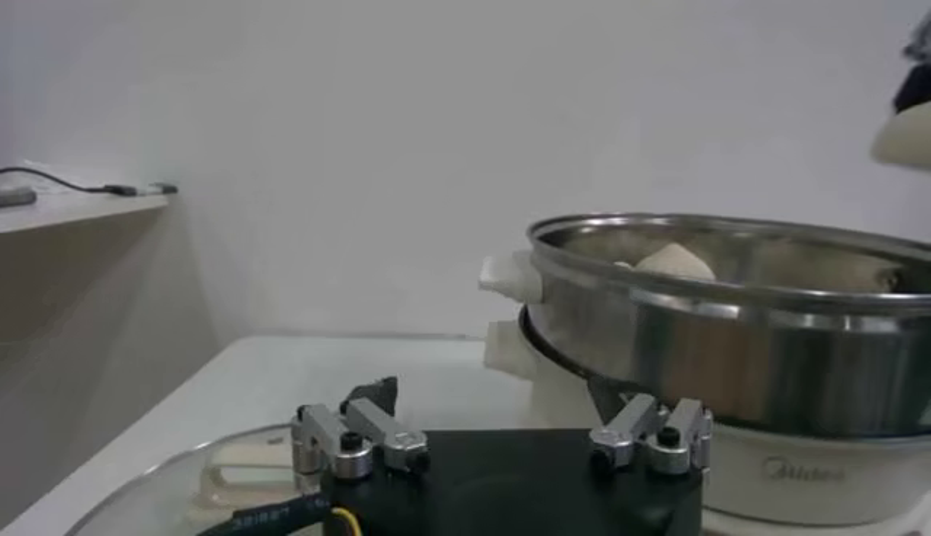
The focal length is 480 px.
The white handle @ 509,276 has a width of 4 cm.
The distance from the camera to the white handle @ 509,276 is 34 cm.
